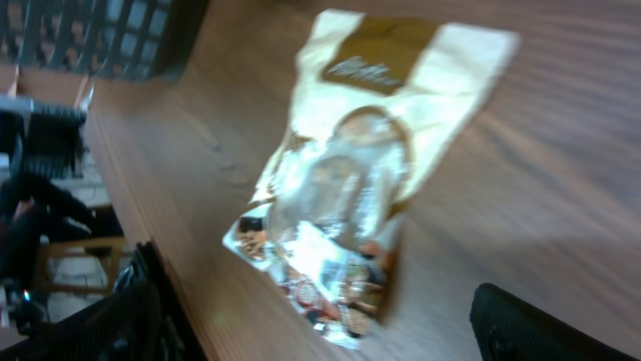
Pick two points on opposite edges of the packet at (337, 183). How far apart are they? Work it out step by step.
Real size ≈ 22.4 cm
Edge pixels: (282, 290), (422, 20)
Size in pixels = √((422 − 282)² + (290 − 20)²) = 304 px
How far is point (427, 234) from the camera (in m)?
0.213
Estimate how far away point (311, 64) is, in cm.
25.8
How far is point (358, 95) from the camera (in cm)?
22.1
